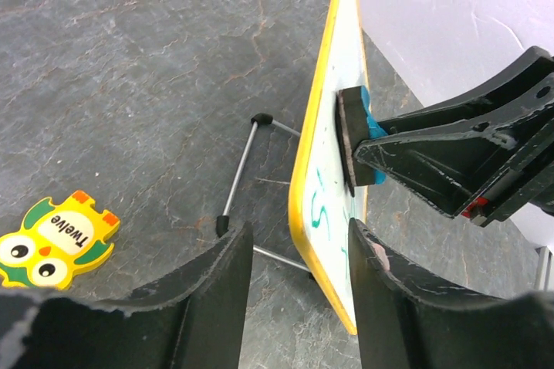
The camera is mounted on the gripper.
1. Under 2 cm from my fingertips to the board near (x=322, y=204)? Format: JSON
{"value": false}
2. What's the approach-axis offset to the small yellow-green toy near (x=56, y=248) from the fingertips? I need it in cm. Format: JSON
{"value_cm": 2.3}
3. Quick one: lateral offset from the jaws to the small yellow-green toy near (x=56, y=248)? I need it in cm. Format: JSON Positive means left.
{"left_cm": 15.5}
